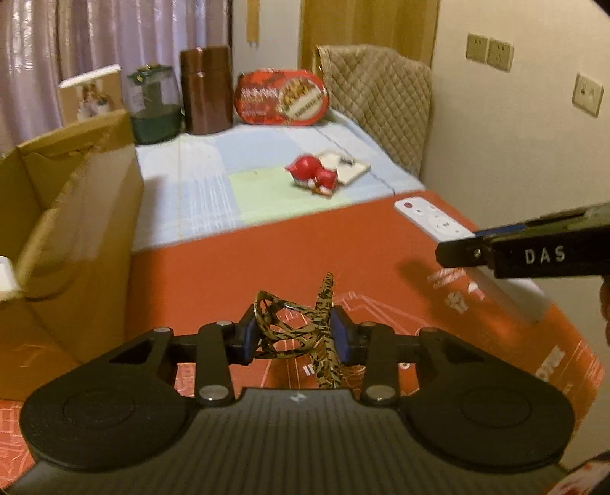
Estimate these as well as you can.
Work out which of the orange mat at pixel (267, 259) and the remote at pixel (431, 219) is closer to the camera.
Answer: The remote.
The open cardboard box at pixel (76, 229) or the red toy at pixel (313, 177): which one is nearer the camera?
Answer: The open cardboard box.
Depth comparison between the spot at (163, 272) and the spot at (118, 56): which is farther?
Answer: The spot at (118, 56).
